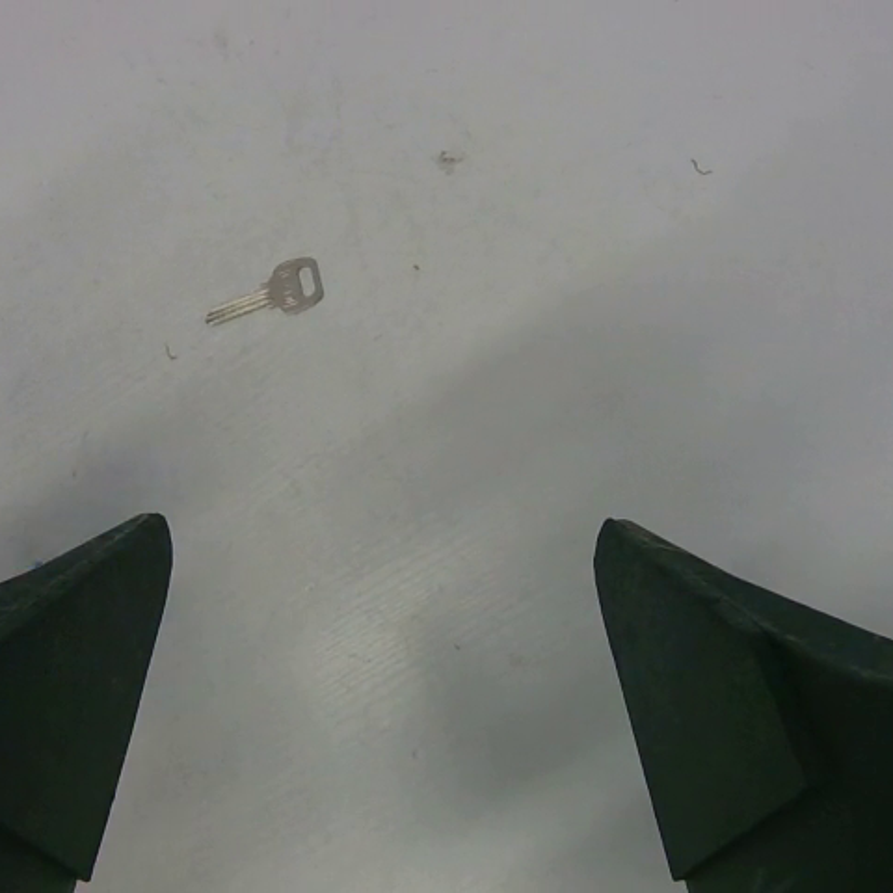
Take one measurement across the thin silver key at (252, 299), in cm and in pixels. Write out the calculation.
True size ≈ 5.1 cm
Opposite edges: (207, 315), (318, 278)
Apparent size = √((318 - 207)² + (315 - 278)²) = 117 px
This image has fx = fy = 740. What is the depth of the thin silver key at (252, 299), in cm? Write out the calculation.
Depth = focal length · true size / apparent size = 740 · 5.1 / 117 = 32.3 cm
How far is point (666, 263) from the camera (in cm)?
27.5
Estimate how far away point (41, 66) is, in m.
0.38
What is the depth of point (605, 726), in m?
0.24
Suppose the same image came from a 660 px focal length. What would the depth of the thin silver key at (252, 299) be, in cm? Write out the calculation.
Depth = focal length · true size / apparent size = 660 · 5.1 / 117 = 28.8 cm
